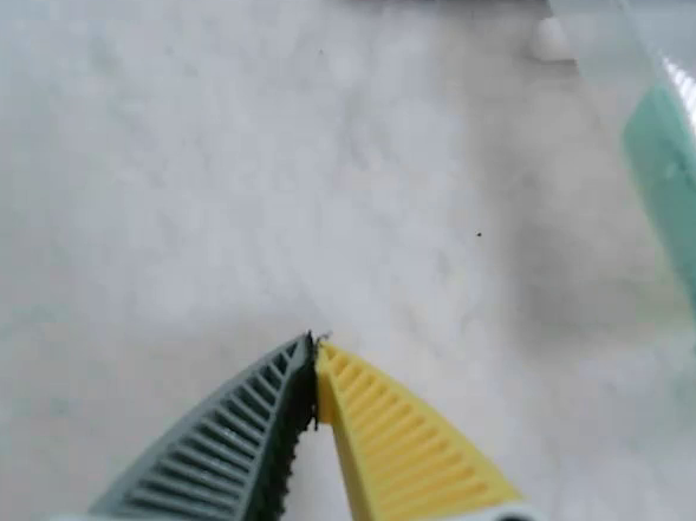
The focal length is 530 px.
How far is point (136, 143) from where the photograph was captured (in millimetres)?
183

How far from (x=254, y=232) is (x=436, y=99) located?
0.076 m

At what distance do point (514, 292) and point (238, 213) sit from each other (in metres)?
0.093

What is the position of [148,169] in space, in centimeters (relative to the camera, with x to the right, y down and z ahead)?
(-6.7, -3.1, 18.1)

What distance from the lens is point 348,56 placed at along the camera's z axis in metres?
0.185

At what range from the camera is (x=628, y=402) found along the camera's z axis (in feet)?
0.527

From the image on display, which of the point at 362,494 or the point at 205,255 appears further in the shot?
the point at 205,255

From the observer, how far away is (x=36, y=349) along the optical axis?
0.172 m

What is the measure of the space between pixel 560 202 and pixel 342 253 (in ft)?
0.234

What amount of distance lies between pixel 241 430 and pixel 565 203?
12.4cm

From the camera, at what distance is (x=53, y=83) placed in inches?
7.43

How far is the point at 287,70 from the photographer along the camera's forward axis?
7.30 inches

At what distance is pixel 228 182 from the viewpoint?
179 millimetres

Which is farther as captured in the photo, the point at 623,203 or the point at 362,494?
the point at 623,203

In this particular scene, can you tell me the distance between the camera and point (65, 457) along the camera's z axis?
165 millimetres

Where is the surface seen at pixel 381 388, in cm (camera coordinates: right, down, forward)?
(0.7, 2.8, 11.6)

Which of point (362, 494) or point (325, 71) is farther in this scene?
point (325, 71)

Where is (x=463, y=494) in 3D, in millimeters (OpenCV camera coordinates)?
(19, 38, 87)

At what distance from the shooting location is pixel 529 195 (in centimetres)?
17.1

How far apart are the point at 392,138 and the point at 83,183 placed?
10.5 cm

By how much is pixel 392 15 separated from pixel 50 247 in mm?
140
